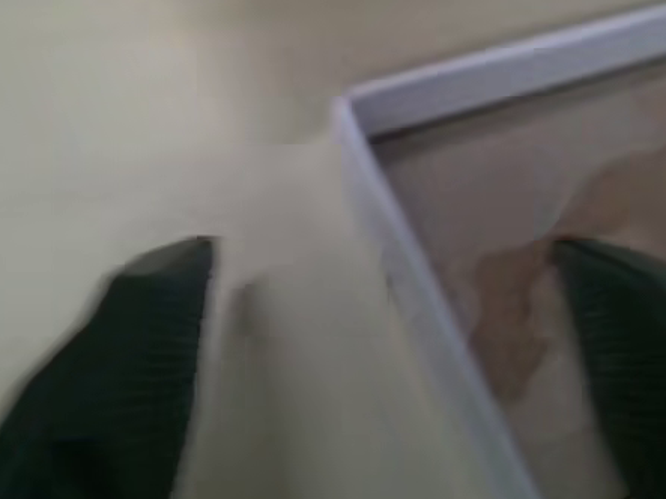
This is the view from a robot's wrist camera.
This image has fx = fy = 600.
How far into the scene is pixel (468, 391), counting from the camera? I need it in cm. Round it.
10 cm

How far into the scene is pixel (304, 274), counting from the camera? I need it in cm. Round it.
12 cm

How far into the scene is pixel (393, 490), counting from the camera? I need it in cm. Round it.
10 cm

